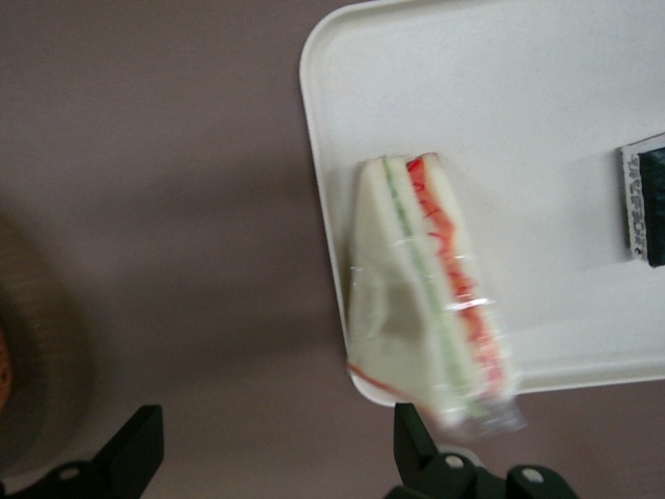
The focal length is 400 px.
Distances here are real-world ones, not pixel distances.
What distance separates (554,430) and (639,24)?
0.939 feet

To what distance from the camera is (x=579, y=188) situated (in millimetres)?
255

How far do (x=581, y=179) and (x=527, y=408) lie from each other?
0.588 feet

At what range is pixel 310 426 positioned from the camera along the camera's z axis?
13.04 inches

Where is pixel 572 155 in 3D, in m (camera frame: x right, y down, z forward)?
(0.147, -0.062, 0.249)

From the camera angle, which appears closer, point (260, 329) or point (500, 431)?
point (260, 329)

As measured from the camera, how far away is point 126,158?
26.4 cm

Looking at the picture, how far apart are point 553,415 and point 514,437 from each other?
3.5 centimetres

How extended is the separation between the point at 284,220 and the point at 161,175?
8.6 cm

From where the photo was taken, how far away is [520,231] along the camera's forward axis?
0.872 feet

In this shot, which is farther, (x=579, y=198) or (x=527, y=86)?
(x=579, y=198)

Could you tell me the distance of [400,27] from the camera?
229 mm

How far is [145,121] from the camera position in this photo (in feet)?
0.837

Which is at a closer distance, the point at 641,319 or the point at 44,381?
the point at 641,319

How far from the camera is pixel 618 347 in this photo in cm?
29.1

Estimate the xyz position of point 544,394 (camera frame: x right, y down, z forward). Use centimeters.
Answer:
(16.2, 10.8, 31.0)

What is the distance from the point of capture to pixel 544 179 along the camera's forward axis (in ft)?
0.834

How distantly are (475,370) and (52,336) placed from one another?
12.21 inches

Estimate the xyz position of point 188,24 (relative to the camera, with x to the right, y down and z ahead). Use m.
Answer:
(-0.086, -0.135, 0.236)

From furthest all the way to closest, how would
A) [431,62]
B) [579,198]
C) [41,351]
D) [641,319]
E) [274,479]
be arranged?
[274,479] > [41,351] > [641,319] > [579,198] > [431,62]

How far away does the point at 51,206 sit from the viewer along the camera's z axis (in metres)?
0.277

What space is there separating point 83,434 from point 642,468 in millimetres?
467

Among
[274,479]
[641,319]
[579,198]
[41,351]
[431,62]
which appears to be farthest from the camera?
[274,479]
